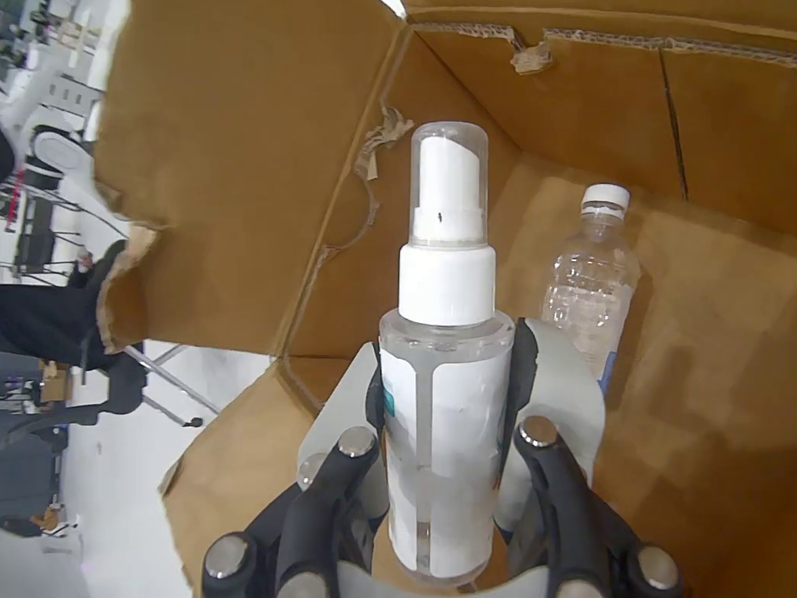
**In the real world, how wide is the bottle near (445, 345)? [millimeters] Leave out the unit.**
36

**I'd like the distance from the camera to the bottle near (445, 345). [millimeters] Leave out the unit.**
94

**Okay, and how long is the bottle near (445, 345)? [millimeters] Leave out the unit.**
138

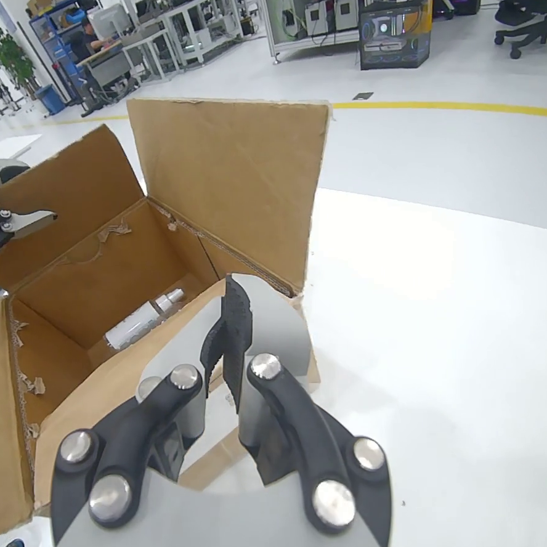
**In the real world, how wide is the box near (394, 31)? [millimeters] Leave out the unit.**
495

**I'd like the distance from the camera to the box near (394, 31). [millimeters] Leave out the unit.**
1935

